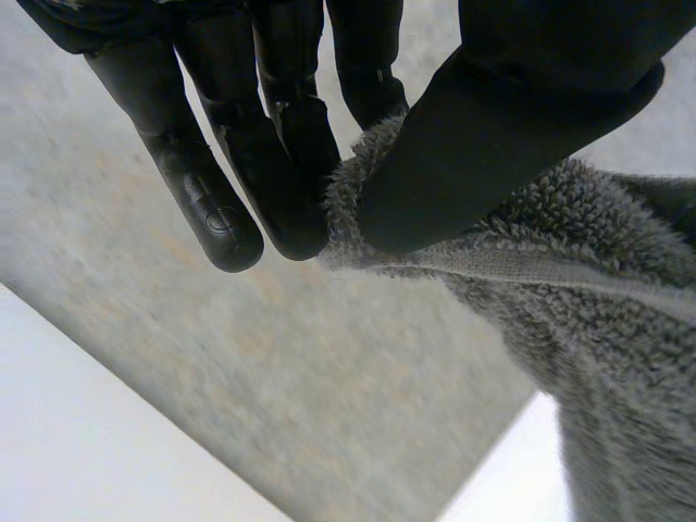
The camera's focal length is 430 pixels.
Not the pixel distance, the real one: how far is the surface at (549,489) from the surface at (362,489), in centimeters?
29.0 cm
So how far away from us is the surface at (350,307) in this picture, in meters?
0.688 m
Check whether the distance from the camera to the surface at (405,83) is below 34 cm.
no
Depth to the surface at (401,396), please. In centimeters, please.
68.5 cm
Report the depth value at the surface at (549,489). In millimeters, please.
521 mm
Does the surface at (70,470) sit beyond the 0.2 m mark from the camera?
yes
